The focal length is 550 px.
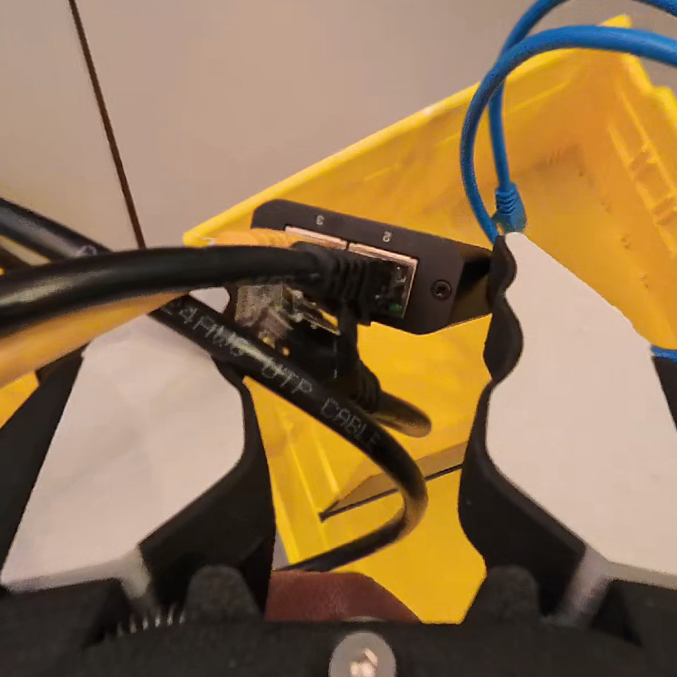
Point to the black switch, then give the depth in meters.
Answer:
(442, 289), 0.127 meters

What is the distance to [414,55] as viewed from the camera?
13.04 inches

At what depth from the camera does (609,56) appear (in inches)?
8.56

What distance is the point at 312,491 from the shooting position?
0.285 m

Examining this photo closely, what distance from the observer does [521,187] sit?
12.23 inches

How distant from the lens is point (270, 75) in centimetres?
36.1

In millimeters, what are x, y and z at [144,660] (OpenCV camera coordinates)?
(-17, 28, 54)

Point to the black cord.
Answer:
(314, 396)

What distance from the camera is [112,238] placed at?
40.8cm

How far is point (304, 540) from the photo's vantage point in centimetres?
25.7

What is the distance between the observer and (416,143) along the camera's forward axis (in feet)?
0.800
